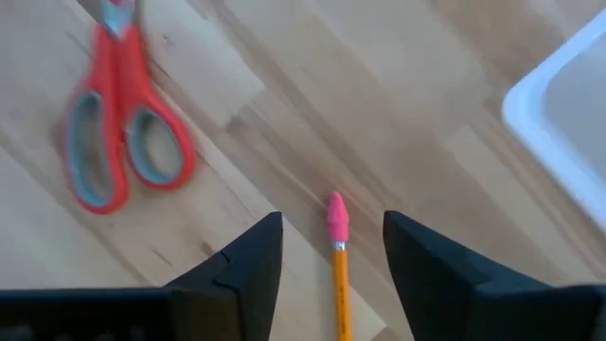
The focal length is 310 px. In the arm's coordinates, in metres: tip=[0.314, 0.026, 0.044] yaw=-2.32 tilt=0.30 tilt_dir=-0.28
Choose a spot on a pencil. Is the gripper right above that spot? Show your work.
Pencil: at (337, 221)
Going straight down, the gripper lands at: (343, 196)
Error right in the image ≈ -0.002 m
Error up in the image ≈ -0.013 m
Image right, in the arm's axes = (cos(yaw), sin(yaw)) = (cos(-2.32), sin(-2.32)) = (-0.681, -0.732)
Image up, in the arm's axes = (-sin(yaw), cos(yaw)) = (0.732, -0.681)
Move = error right * image right + error up * image up = -0.002 * (-0.681, -0.732) + (-0.013) * (0.732, -0.681) = (-0.008, 0.010) m
New position = tip + move = (0.314, 0.026) + (-0.008, 0.010) = (0.306, 0.036) m
Distance to move = sqrt((-0.008)^2 + 0.010^2) = 0.013 m
Lined up (within 0.02 m)? 0.013 < 0.02, so yes
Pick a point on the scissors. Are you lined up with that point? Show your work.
Scissors: at (118, 102)
Going straight down, the gripper lands at: (343, 196)
Error right in the image ≈ -0.123 m
Error up in the image ≈ 0.050 m
Image right, in the arm's axes = (cos(yaw), sin(yaw)) = (cos(-2.32), sin(-2.32)) = (-0.681, -0.732)
Image up, in the arm's axes = (-sin(yaw), cos(yaw)) = (0.732, -0.681)
Move = error right * image right + error up * image up = -0.123 * (-0.681, -0.732) + 0.050 * (0.732, -0.681) = (0.120, 0.056) m
New position = tip + move = (0.314, 0.026) + (0.120, 0.056) = (0.434, 0.082) m
Distance to move = sqrt(0.120^2 + 0.056^2) = 0.132 m
Lined up (within 0.02 m)? 0.132 >= 0.02, so no
